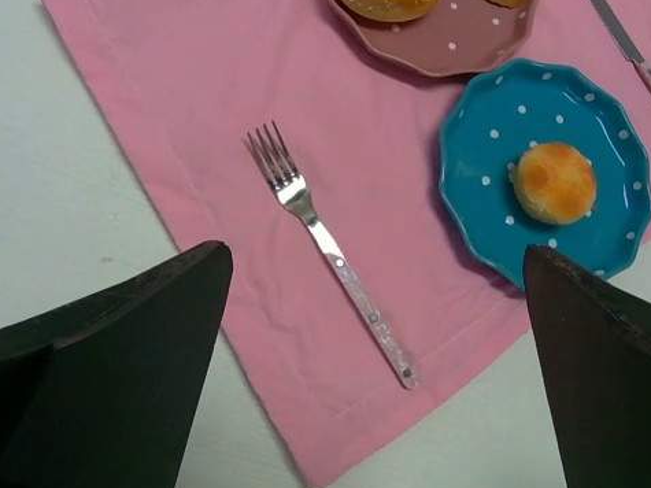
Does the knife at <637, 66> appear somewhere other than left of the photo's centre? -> Yes
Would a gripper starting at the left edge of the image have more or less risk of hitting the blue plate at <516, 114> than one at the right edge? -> Less
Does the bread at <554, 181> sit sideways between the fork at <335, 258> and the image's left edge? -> No
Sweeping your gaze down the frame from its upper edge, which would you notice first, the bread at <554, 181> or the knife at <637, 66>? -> The knife
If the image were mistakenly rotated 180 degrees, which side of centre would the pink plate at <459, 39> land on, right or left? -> Left
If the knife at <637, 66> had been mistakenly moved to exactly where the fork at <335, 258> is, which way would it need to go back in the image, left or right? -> Right
